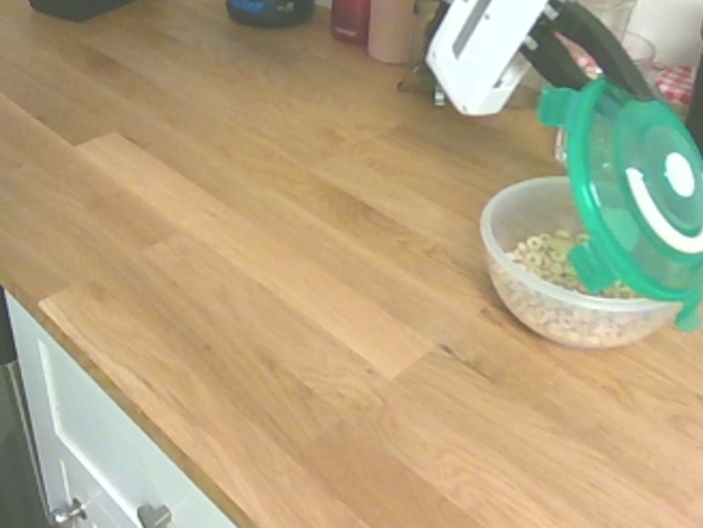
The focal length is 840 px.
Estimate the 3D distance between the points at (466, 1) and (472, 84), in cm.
6.6
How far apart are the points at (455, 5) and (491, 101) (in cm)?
8.2
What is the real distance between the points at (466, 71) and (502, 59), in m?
0.038
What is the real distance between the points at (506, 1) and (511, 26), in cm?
2.0
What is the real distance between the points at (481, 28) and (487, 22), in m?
0.008
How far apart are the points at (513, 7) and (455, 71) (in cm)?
7.8
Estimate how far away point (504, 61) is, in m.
0.639
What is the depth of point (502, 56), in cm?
63.6
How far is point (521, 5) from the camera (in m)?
0.615
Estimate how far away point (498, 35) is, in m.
0.636
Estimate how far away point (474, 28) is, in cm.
65.6
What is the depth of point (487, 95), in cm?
66.2
